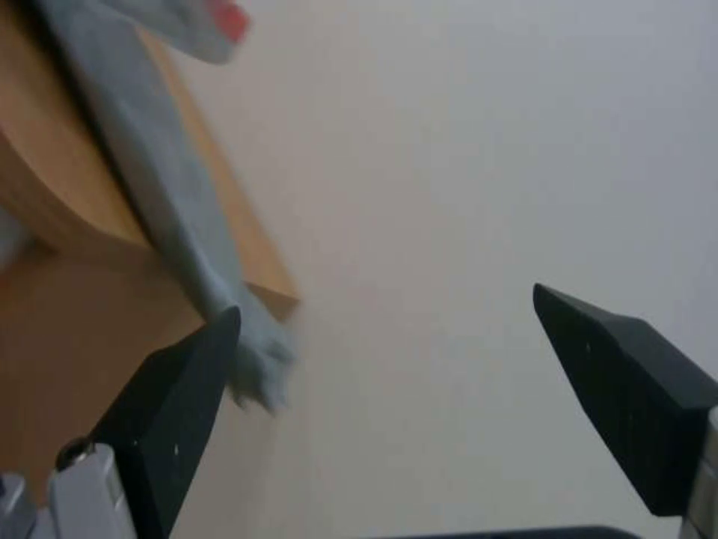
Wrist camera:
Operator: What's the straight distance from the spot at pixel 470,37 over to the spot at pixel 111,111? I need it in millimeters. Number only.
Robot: 426
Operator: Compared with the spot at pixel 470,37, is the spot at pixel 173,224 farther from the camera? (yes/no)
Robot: no
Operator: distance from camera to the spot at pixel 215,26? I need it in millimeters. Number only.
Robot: 160
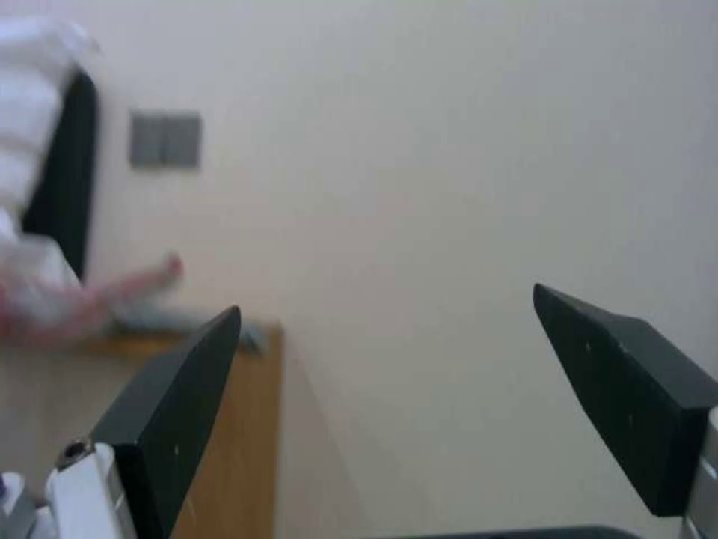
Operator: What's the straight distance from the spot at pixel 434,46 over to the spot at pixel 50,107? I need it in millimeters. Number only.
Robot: 785
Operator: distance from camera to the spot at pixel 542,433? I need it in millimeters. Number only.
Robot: 663
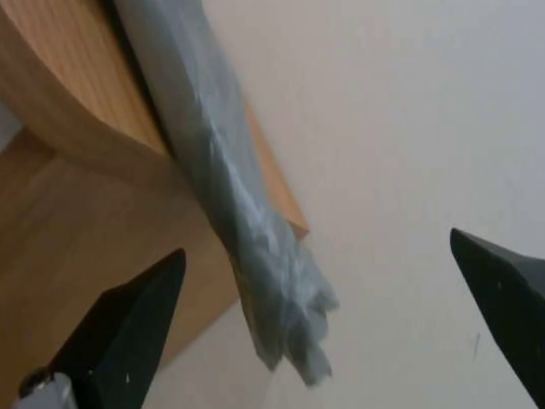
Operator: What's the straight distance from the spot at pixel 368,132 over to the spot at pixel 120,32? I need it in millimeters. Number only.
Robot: 313
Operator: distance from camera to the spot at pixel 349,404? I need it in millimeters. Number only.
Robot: 360
